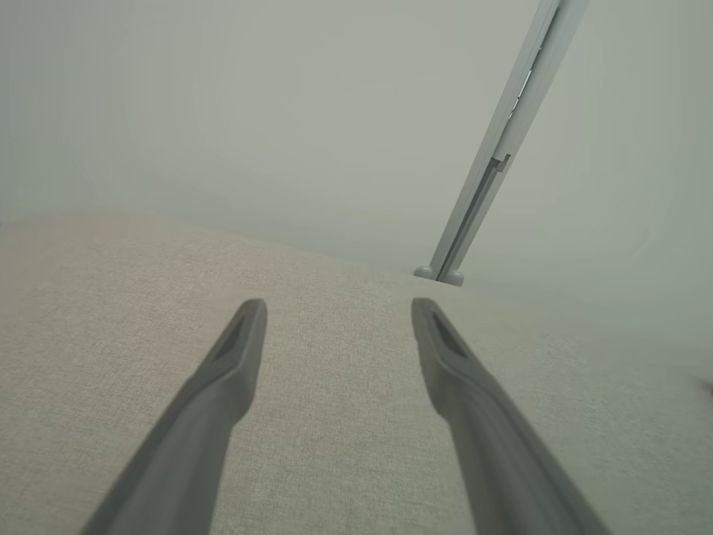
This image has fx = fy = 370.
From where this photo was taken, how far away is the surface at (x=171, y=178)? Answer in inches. Close to 26.3 in.
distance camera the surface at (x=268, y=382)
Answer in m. It's about 0.263 m away.
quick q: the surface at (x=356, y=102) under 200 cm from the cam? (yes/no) Yes
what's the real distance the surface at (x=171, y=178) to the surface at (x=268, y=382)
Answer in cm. About 55.4 cm.
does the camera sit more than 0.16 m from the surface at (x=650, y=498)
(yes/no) Yes
